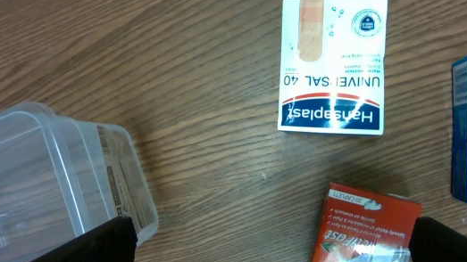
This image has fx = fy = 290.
In the photo, is the red box seen at (362, 256) further right or further left than the container seen at (66, 181)?
Answer: right
in the picture, is the red box seen at (362, 256) down or up relative to the container seen at (66, 181)?
Answer: down
